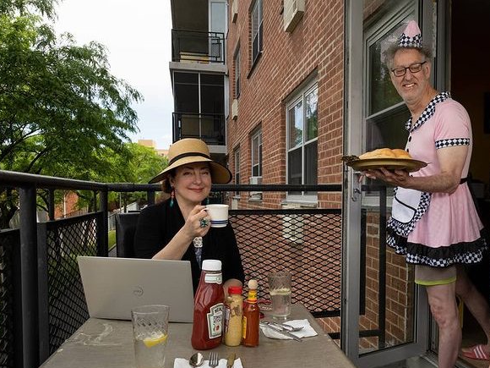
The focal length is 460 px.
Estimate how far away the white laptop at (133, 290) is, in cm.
149.4
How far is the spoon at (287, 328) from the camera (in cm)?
153.9
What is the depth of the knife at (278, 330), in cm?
150.3
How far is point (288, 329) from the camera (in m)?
1.510
